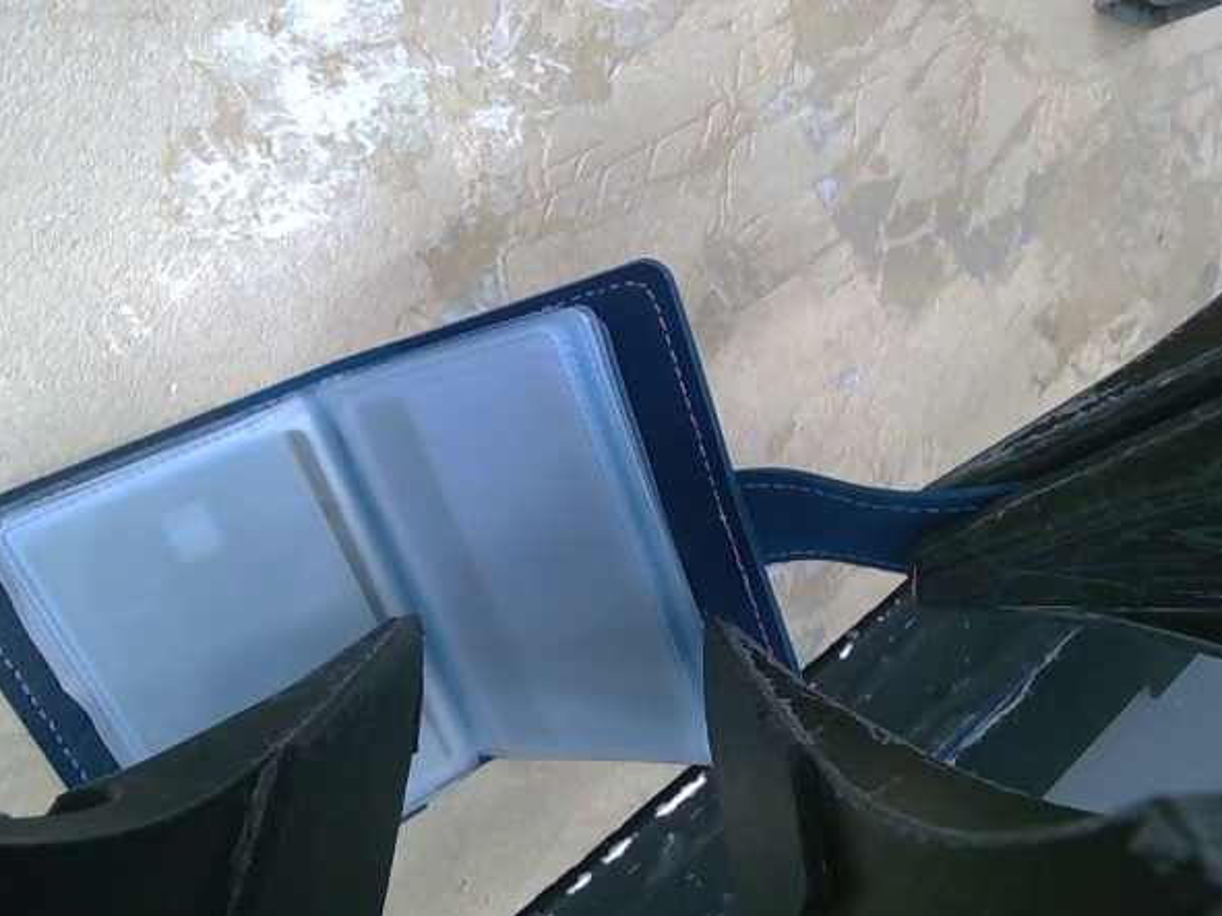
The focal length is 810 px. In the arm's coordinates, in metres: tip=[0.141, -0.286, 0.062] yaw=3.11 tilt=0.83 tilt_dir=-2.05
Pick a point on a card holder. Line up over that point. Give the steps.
Card holder: at (687, 445)
Spot straight below the gripper: (536, 621)
Error right in the picture: about 0.017 m
Error up in the picture: about 0.036 m
Picture right, in the arm's axes = (cos(yaw), sin(yaw)) = (cos(3.11), sin(3.11)) = (-1.000, 0.032)
Picture up, in the arm's axes = (-sin(yaw), cos(yaw)) = (-0.032, -1.000)
Move = error right * picture right + error up * picture up = 0.017 * (-1.000, 0.032) + 0.036 * (-0.032, -1.000) = (-0.018, -0.035) m
Goal = tip + move = (0.141, -0.286) + (-0.018, -0.035) = (0.123, -0.321) m
Length of the move = sqrt((-0.018)^2 + (-0.035)^2) = 0.039 m
Lined up before the move (within 0.02 m)? 0.039 >= 0.02, so no
